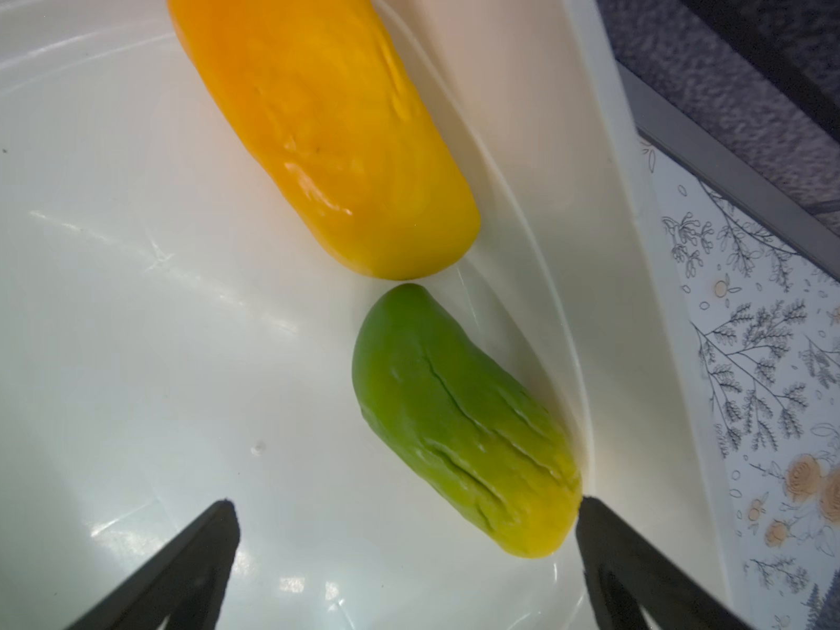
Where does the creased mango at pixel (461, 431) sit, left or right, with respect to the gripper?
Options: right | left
right
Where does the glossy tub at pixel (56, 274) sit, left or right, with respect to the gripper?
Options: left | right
left
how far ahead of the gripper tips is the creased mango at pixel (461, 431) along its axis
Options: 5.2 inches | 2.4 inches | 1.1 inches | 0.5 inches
1.1 inches
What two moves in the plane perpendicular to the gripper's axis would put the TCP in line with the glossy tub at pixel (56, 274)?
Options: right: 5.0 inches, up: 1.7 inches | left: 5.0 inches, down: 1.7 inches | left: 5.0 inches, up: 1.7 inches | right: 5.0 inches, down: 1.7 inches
left: 5.0 inches, up: 1.7 inches
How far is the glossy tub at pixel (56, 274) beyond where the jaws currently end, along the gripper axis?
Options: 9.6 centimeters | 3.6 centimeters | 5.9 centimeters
5.9 centimeters
